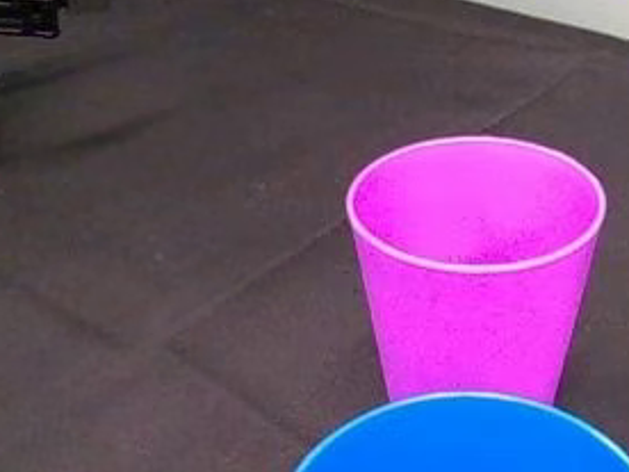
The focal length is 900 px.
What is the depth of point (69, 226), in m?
0.37
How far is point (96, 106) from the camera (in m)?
0.47
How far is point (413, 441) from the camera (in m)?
0.17
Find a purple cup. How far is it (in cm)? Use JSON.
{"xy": [475, 229], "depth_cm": 26.1}
